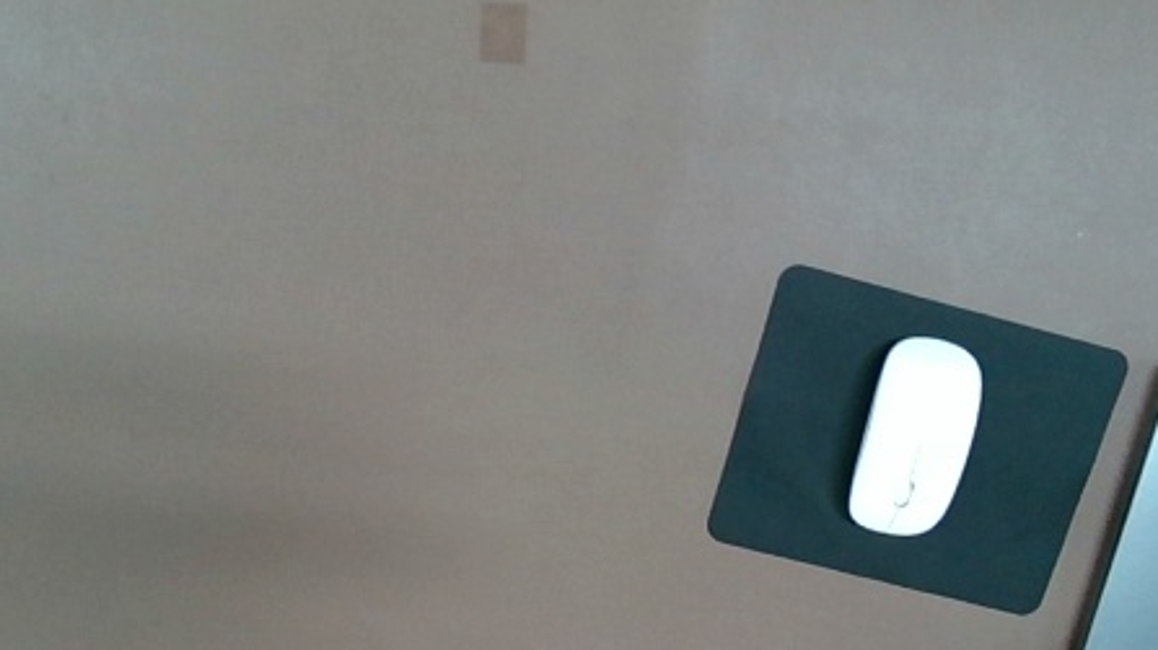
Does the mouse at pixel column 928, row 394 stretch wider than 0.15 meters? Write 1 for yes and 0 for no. 0
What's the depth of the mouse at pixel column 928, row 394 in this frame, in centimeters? 54.7 centimeters.
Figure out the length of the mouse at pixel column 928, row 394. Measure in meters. 0.111 meters.
